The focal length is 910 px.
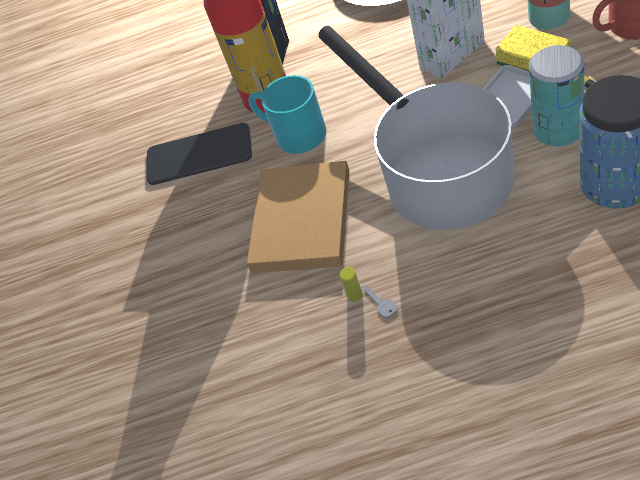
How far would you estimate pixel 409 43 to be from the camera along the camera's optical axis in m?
1.383

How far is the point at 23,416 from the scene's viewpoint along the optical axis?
1121mm

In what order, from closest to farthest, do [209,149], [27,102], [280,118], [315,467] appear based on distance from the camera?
[315,467], [280,118], [209,149], [27,102]

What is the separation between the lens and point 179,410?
107.5cm

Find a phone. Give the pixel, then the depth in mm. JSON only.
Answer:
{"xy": [199, 153], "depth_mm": 1328}

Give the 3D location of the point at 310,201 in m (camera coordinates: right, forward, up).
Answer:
(-0.013, 1.201, 0.051)

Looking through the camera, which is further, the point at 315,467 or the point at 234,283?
the point at 234,283

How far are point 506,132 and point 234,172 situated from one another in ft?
1.279

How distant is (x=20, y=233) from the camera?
1323 mm

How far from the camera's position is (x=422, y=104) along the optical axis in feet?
3.927

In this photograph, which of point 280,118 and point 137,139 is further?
point 137,139

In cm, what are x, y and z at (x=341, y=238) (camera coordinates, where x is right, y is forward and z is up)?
(2.7, 115.8, 0.2)

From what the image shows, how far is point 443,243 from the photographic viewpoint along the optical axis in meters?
1.137

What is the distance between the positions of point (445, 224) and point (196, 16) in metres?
0.660

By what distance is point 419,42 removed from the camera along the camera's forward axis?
51.03 inches

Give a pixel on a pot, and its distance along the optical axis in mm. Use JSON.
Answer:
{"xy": [438, 146], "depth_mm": 1234}

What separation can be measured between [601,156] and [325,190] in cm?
35.7

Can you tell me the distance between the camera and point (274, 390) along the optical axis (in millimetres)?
1062

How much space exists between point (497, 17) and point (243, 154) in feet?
1.442
